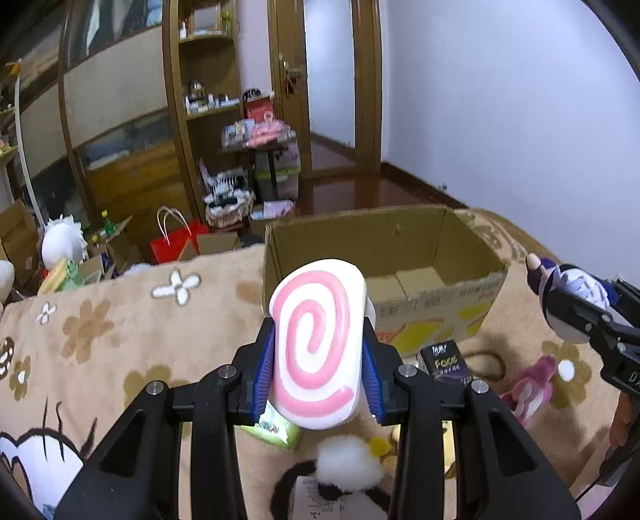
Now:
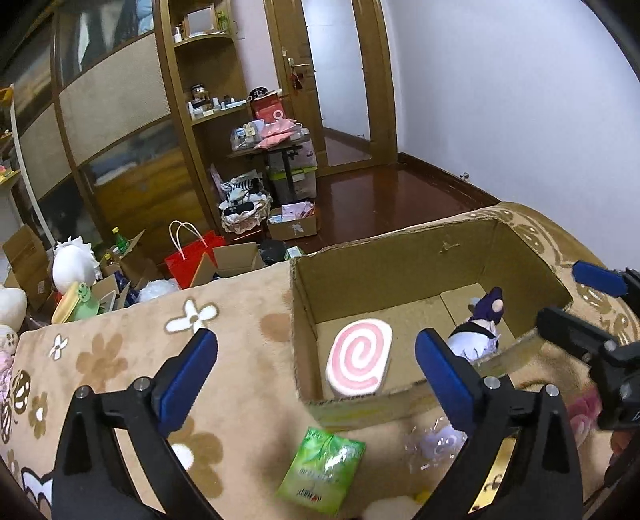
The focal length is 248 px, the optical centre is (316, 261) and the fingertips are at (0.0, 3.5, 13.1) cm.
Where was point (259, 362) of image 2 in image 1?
[233, 319]
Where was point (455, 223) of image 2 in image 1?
[407, 210]
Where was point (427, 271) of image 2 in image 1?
[383, 250]
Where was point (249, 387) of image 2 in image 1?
[222, 338]
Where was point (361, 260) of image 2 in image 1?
[325, 235]
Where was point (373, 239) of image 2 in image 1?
[336, 216]
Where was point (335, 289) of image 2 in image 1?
[302, 257]
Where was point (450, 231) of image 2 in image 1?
[402, 215]
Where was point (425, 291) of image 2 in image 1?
[382, 269]
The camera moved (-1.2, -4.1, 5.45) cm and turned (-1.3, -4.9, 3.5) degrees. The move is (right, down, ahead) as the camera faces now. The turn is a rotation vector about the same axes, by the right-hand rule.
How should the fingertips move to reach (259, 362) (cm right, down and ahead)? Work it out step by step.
Same point in image 1: (233, 319)
Lens distortion: too large to triangulate
Depth by eye ≈ 26.8 cm
Right of the camera ≈ -6.7 cm
Down from the camera ≈ 11.9 cm
From the fingertips = (right, down, depth) - fingertips = (-6.7, 11.9, 26.8) - (0.0, 3.5, 13.1) = (-6.7, 8.4, 13.7) cm
Would the fingertips close on that exact spot? no
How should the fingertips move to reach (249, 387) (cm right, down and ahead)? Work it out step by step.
Same point in image 1: (222, 338)
Lens distortion: too large to triangulate
Depth by eye ≈ 24.5 cm
Right of the camera ≈ -7.5 cm
Down from the camera ≈ 14.2 cm
From the fingertips = (right, down, depth) - fingertips = (-7.5, 14.2, 24.5) - (0.0, 3.5, 13.1) = (-7.5, 10.7, 11.4) cm
Would the fingertips close on that exact spot? no
